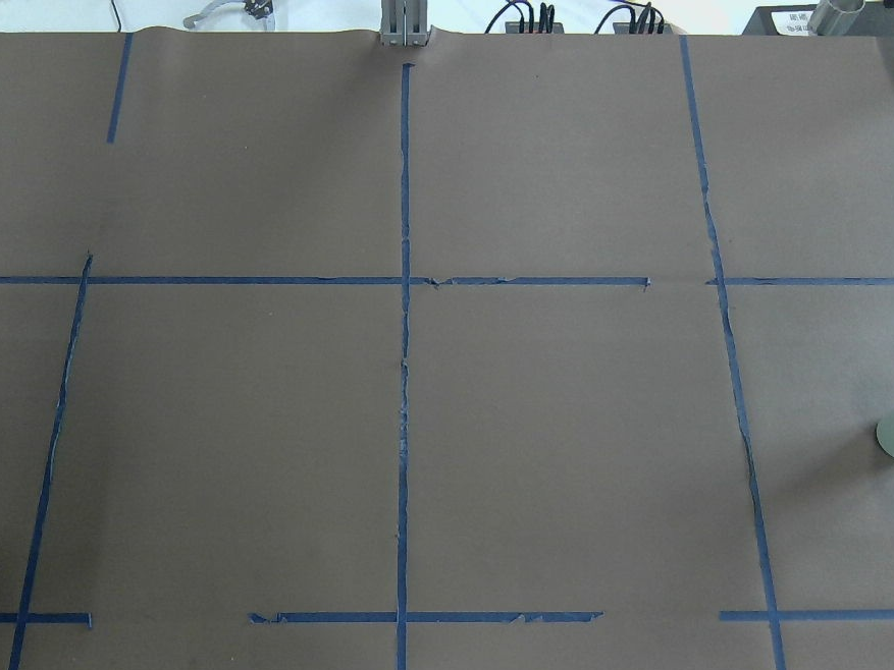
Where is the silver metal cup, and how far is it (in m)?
(830, 17), 1.074 m
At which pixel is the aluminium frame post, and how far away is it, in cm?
(403, 22), 99.1 cm
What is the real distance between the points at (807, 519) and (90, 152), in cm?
100.7
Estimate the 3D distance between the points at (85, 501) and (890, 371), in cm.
95.3
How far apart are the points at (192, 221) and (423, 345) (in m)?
0.35
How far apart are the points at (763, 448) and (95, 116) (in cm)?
96.4
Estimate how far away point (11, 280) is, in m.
0.89
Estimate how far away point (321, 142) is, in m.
0.97
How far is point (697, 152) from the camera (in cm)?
97.6
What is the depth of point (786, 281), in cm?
89.7
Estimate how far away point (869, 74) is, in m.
1.02
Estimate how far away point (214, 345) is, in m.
0.86
